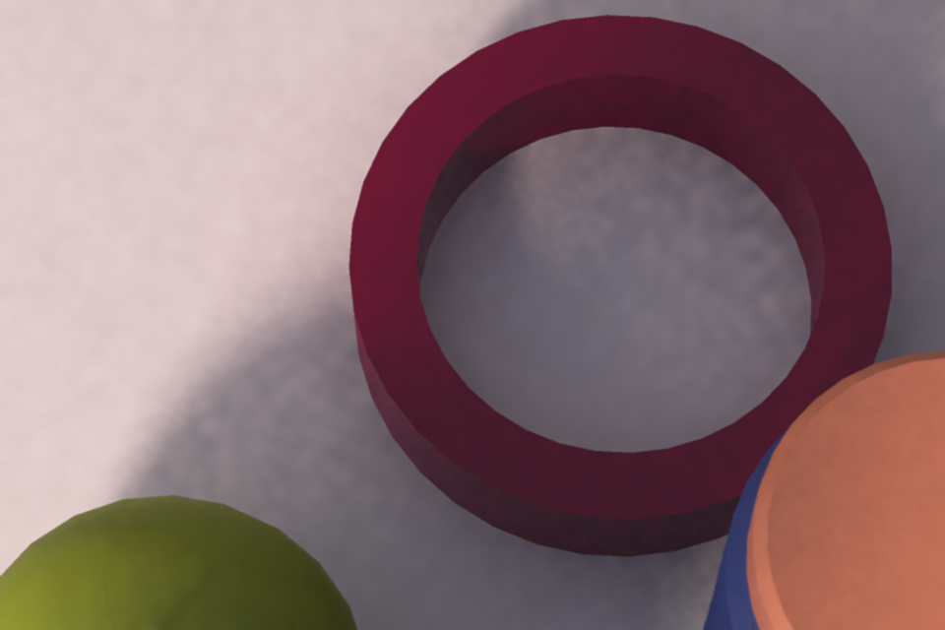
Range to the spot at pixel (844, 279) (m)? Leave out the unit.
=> 0.553
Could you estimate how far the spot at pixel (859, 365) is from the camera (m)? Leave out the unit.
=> 0.547
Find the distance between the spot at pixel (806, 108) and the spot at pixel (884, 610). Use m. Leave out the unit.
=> 0.153
